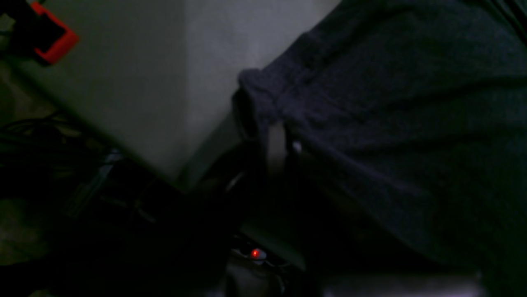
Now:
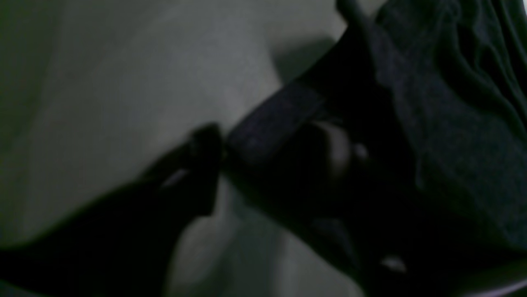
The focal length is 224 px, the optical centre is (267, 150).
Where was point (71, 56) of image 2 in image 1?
out of view
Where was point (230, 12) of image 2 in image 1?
out of view
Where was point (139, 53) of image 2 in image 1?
out of view
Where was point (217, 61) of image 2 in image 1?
out of view
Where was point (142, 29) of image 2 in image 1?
out of view
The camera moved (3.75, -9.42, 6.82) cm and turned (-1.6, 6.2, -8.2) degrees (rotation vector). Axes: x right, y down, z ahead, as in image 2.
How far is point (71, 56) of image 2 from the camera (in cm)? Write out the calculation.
Match in image 1: out of view, so can't triangulate
Estimated depth ≈ 10.5 cm
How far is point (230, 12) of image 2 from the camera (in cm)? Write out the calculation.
Match in image 1: out of view, so can't triangulate
Estimated depth ≈ 12.6 cm
